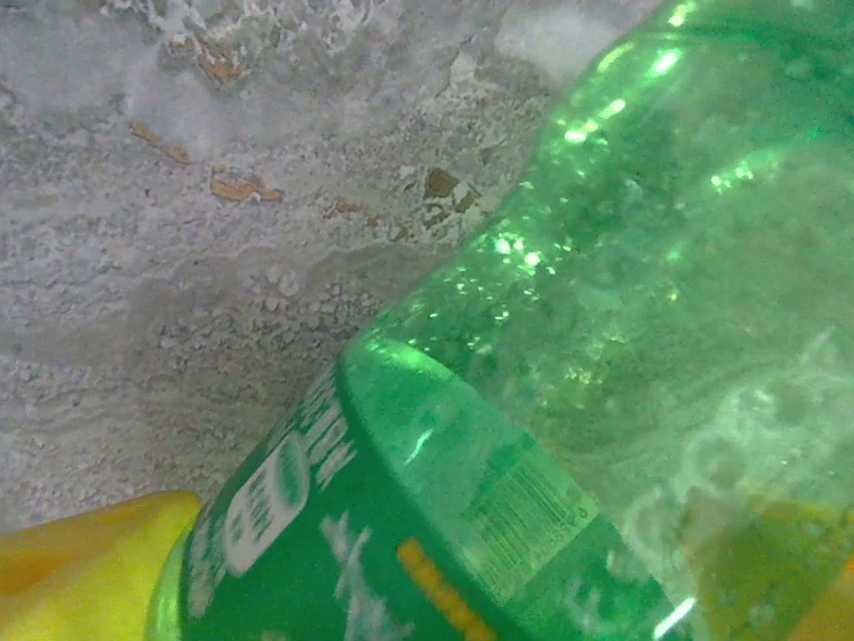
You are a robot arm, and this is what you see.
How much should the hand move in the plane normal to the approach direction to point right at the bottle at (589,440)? 29 mm to the right / 7 mm up
